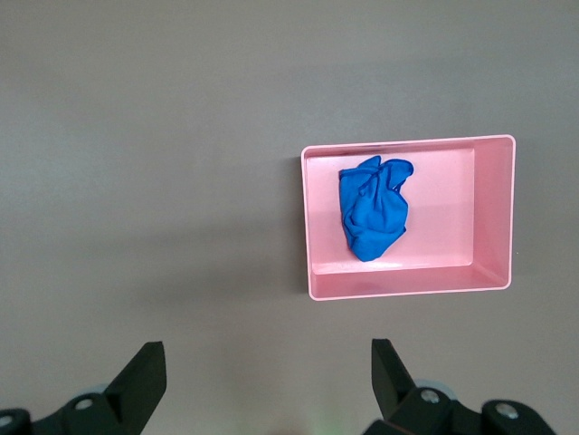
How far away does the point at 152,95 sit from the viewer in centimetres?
60.4

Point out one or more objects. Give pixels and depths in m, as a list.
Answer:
- pink bin (403, 283): 0.595 m
- rag (373, 207): 0.604 m

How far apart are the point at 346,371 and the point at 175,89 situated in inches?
24.17

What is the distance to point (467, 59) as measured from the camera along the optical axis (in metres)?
0.593

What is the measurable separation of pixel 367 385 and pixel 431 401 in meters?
0.662

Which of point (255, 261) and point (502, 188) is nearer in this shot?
point (502, 188)

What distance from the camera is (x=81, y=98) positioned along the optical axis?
605mm

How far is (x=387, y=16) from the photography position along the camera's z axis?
583 mm

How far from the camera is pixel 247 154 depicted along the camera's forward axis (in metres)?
0.620

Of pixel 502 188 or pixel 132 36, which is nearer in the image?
pixel 502 188

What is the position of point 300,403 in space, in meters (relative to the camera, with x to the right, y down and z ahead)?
(0.019, 0.371, 0.699)

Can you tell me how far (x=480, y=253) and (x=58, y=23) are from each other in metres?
0.832

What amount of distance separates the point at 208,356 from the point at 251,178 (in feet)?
1.177

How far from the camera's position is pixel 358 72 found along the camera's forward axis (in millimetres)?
597

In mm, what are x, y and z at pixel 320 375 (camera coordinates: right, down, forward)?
(58, 309, 689)

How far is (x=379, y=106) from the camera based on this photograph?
0.607m

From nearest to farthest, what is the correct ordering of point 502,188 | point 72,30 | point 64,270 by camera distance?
point 502,188 → point 72,30 → point 64,270

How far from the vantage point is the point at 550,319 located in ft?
2.193
